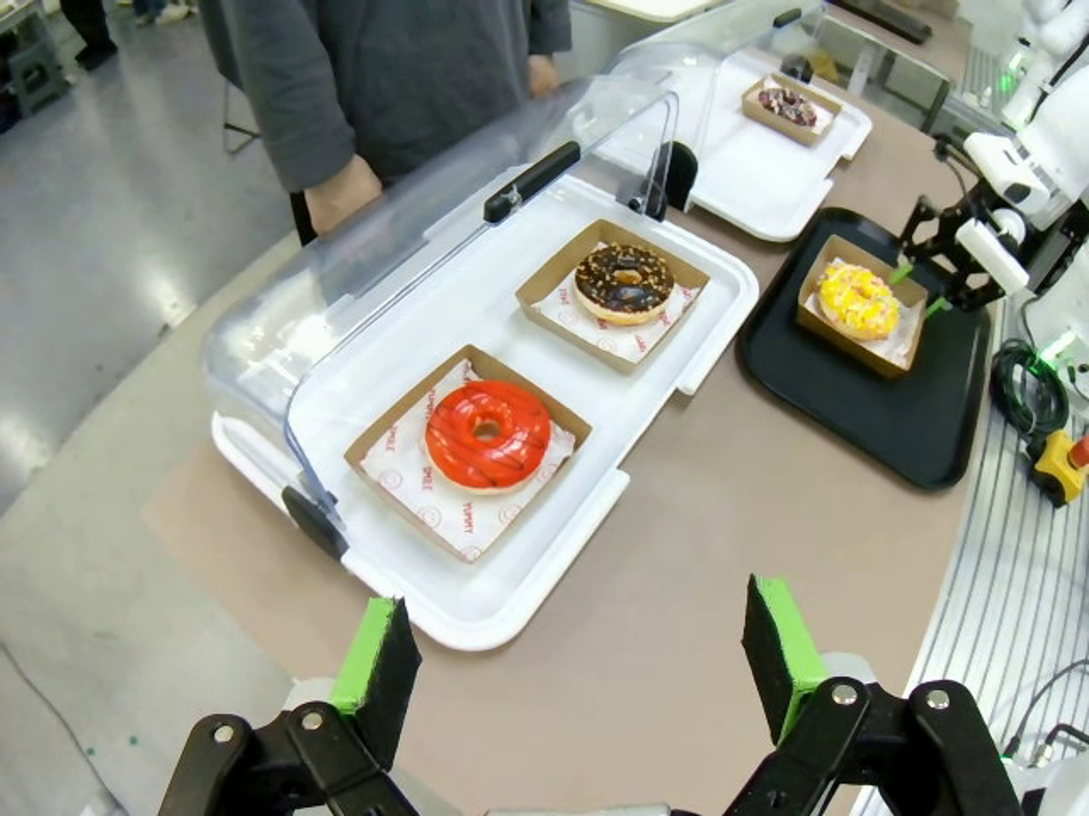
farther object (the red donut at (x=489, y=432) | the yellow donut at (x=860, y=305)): the yellow donut
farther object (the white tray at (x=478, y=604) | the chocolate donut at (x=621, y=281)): the chocolate donut
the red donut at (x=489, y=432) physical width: 0.093 metres
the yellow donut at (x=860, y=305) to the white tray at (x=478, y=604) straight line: 0.463 metres
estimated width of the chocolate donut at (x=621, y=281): 0.093 metres
